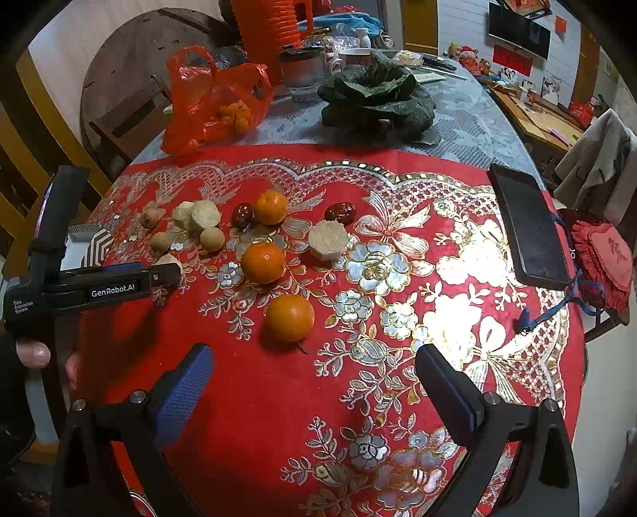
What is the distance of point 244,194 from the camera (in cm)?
26.5

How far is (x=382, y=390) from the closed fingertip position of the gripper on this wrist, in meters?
0.066

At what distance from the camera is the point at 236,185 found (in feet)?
0.909

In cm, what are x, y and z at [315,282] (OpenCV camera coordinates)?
(0.1, 0.7, 19.7)

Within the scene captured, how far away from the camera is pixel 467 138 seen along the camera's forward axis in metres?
0.273

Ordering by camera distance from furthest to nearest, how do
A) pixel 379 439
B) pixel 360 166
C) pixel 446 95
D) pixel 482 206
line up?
1. pixel 446 95
2. pixel 360 166
3. pixel 482 206
4. pixel 379 439

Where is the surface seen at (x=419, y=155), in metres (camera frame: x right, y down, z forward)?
(0.129, -0.147, 0.256)

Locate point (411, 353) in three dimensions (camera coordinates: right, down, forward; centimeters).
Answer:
(6.9, 5.7, 15.7)

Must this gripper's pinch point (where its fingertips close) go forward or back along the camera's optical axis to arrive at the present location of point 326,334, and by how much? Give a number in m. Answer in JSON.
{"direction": "forward", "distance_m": 0.046}

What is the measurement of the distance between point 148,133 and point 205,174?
2.480 feet

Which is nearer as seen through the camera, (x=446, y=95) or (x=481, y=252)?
(x=481, y=252)

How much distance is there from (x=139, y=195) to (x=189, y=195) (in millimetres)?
143

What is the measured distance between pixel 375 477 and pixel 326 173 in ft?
0.951

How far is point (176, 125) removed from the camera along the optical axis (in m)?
0.307

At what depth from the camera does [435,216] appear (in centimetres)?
20.8

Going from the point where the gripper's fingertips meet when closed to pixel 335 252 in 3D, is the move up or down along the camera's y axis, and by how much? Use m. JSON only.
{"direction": "up", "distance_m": 0.053}

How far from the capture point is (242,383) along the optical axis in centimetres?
16.6

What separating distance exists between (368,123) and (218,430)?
0.382 metres

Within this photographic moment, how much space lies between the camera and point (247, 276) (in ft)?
0.611

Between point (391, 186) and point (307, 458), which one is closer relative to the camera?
point (307, 458)

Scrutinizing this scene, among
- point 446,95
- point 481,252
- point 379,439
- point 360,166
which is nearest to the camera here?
point 379,439

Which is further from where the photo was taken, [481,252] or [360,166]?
[360,166]

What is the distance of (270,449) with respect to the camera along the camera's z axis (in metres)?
0.139

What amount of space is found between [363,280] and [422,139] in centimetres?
23.0

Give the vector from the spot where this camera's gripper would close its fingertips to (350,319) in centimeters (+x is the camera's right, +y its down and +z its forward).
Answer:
(2.6, -0.3, 4.8)

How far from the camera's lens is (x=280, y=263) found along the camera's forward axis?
0.187 m

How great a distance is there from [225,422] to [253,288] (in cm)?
11.5
